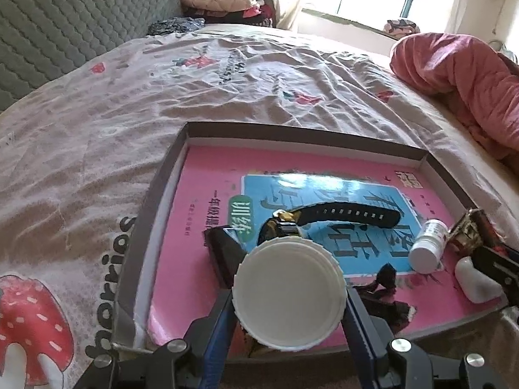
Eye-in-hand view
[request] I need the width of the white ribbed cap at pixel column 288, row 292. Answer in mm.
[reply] Around 49 mm, I'd say.
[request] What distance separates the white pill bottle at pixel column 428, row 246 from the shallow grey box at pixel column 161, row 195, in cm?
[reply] approx 20.7 cm
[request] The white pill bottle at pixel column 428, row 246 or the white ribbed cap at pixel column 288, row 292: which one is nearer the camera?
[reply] The white ribbed cap is closer to the camera.
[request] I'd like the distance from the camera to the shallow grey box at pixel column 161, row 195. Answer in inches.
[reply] 7.0 in.
